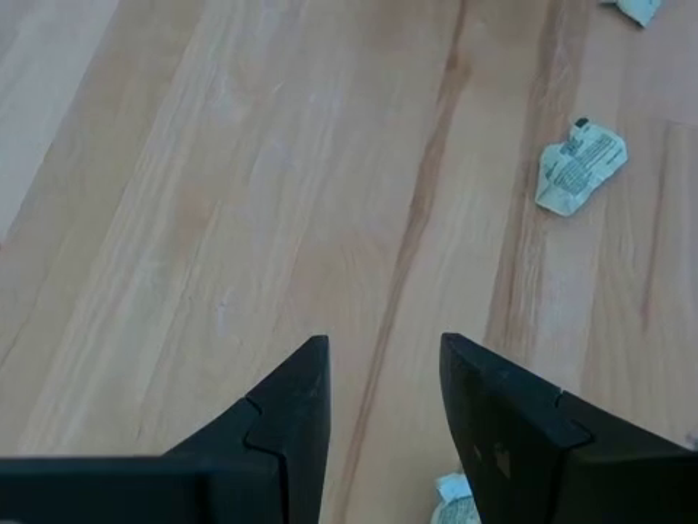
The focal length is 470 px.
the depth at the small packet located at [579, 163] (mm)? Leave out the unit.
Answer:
234
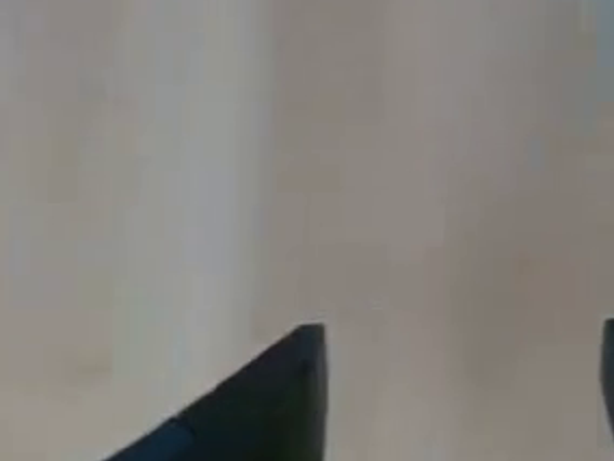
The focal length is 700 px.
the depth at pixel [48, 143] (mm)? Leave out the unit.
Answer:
255
